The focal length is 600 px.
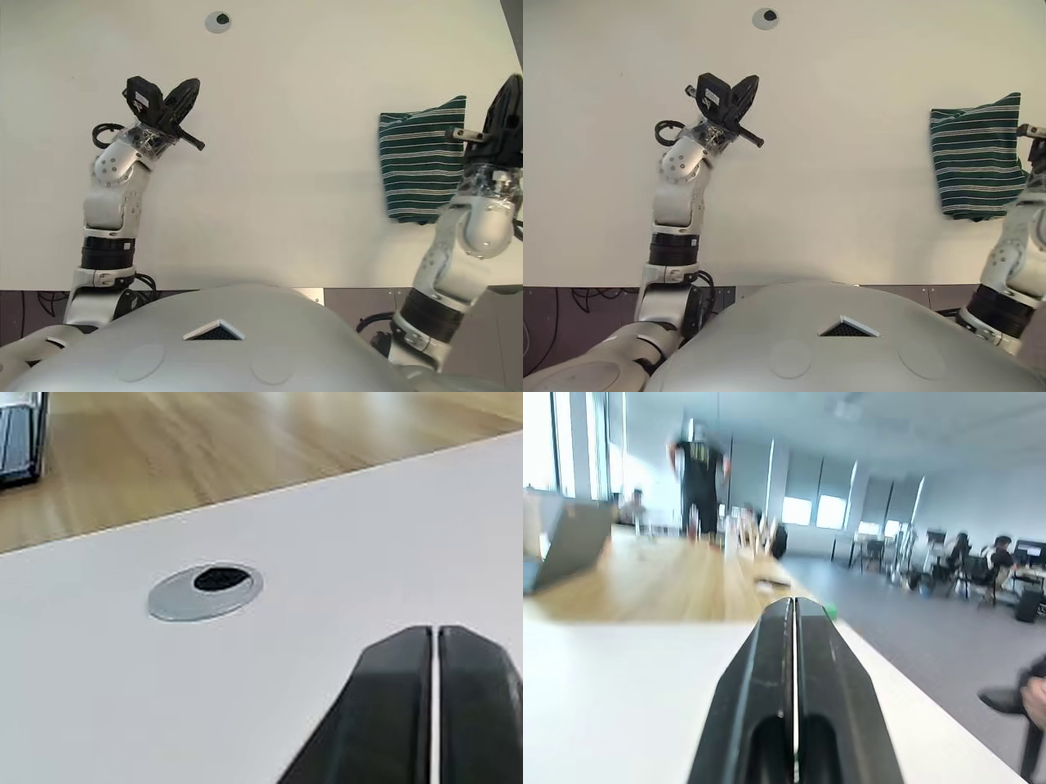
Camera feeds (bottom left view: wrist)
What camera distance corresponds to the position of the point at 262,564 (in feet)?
1.131

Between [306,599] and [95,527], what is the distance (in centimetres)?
21.2

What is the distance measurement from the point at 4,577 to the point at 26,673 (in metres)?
0.101

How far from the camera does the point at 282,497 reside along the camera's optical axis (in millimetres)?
419

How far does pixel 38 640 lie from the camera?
0.322m

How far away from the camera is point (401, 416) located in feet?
2.020

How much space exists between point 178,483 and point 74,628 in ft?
0.714

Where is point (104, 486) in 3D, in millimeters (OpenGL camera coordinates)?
(-122, 83, -535)

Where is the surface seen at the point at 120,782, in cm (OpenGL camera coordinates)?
(-4.8, -6.9, -23.4)

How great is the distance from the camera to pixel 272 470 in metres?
0.516

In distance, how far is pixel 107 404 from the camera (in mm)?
797

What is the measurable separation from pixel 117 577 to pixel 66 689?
0.294ft

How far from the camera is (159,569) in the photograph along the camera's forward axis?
360mm

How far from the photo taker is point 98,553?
38.8cm

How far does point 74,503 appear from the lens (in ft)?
1.663

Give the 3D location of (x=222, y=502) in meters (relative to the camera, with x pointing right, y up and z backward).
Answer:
(-0.025, 0.059, -0.426)
